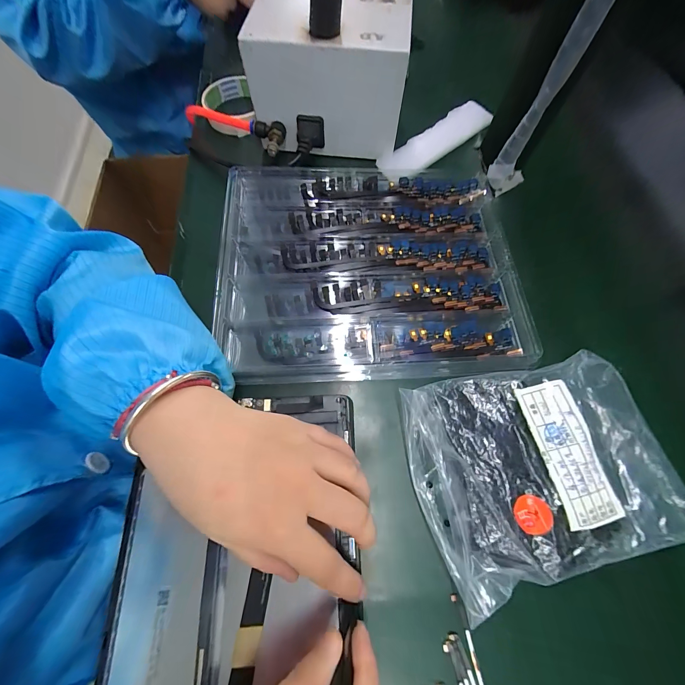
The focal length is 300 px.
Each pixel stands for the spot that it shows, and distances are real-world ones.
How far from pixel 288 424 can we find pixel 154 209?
72.4 centimetres

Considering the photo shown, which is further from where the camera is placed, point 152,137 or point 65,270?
point 152,137

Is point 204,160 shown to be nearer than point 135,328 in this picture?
No

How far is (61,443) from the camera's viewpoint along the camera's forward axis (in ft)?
0.732

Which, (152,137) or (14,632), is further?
(152,137)

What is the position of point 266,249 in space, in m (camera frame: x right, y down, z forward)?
(-0.073, -0.089, 0.285)

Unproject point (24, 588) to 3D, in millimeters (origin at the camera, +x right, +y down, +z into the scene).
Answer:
(-197, 152, 184)

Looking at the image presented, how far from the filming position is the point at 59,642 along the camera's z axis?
0.241 metres

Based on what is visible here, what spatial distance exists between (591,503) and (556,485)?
2.3cm

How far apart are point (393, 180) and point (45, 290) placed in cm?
31.8

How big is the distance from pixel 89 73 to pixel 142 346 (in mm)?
501

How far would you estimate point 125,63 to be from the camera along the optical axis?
0.438 meters

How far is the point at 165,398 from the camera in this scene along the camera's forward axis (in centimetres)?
16.3

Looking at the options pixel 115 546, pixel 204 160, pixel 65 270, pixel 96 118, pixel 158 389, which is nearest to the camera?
pixel 158 389

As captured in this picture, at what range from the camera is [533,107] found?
0.267 meters

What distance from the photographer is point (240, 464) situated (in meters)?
0.157

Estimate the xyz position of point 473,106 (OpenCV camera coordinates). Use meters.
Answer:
(0.157, -0.283, 0.357)

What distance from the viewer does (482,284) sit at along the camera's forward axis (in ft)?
0.892

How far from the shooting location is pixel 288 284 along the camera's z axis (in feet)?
0.892

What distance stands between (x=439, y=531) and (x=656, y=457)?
0.561 ft

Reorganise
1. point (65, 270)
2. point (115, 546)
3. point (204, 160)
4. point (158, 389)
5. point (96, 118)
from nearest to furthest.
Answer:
point (158, 389)
point (65, 270)
point (115, 546)
point (204, 160)
point (96, 118)

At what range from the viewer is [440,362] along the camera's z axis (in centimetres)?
25.0

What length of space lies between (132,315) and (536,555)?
30.6cm
